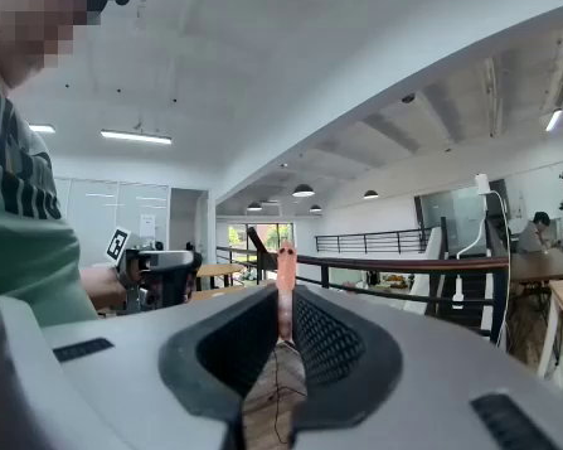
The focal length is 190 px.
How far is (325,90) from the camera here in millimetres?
1481

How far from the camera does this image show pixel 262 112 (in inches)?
100.89

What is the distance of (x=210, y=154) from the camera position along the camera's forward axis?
4.34 meters

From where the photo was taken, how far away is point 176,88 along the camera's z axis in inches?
100.72

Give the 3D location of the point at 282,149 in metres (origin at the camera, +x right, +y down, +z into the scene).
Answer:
(0.011, -0.871, 2.078)

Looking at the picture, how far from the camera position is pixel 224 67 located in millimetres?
2269

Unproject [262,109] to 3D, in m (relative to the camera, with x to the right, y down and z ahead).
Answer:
(-0.303, -1.756, 2.557)

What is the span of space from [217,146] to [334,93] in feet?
12.27

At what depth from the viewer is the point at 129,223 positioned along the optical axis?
3.33m

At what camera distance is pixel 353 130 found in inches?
167.70

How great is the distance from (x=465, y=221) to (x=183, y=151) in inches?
360.99

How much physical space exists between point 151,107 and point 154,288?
418.6cm

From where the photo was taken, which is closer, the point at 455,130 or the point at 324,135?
the point at 324,135

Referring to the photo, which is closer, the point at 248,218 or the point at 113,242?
the point at 113,242

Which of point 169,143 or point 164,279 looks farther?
point 169,143

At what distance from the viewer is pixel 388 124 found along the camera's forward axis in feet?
13.06

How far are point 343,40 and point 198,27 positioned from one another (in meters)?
1.85
